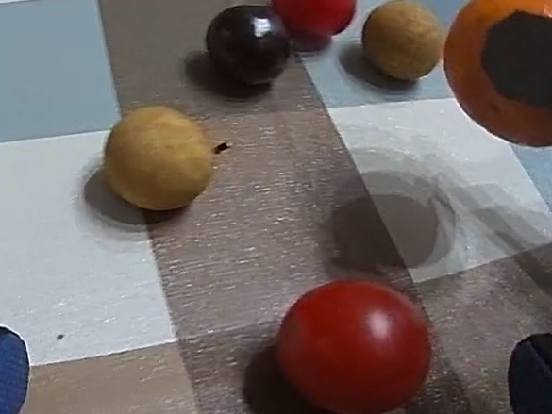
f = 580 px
To find the yellow-tan fruit near (159, 157) in the image after spotting the red tomato near (353, 347), should I look left or right?
=> left
If the robot turns its camera a little to the right, does the yellow-tan fruit near (159, 157) move toward the middle of the view?
=> no
If the image were displayed upside down on a monitor, which of the yellow-tan fruit near (159, 157) or the red tomato near (353, 347) would a viewer see further up the screen?
=> the red tomato
Reading the image line by line, starting at the top like a page of text, which of the yellow-tan fruit near (159, 157) or the red tomato near (353, 347) comes later?
=> the red tomato
